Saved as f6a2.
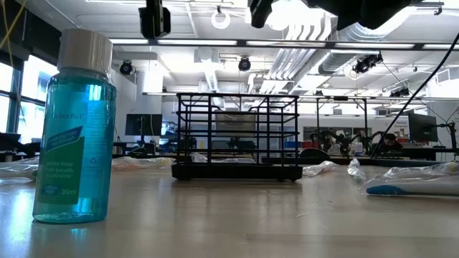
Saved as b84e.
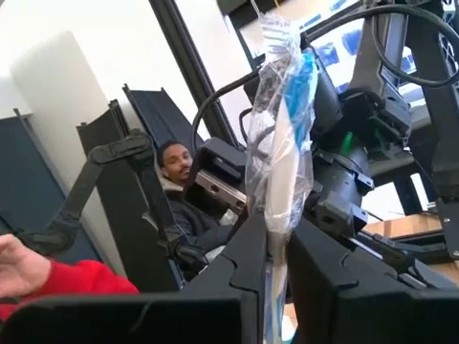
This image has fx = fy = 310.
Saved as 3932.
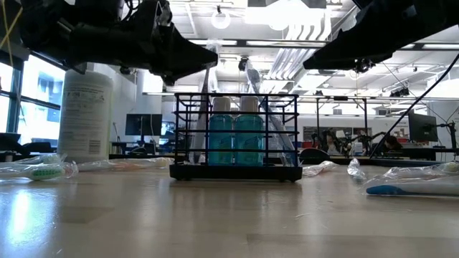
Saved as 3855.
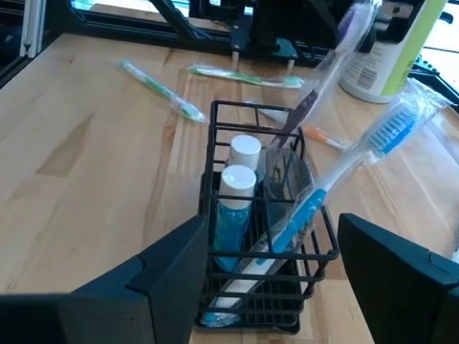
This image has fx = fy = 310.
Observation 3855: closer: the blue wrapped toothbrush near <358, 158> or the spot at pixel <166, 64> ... the blue wrapped toothbrush near <358, 158>
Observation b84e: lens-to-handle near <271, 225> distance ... 0.092 m
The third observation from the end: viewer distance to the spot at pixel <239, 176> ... 0.212 m
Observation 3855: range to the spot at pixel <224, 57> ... 0.585 m
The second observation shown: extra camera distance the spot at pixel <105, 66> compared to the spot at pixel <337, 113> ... 1.454 m
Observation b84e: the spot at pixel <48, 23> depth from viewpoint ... 1.775 m
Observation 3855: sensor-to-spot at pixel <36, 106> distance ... 0.400 m
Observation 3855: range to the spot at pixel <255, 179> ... 0.202 m
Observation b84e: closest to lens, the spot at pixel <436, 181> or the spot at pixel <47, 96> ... the spot at pixel <436, 181>
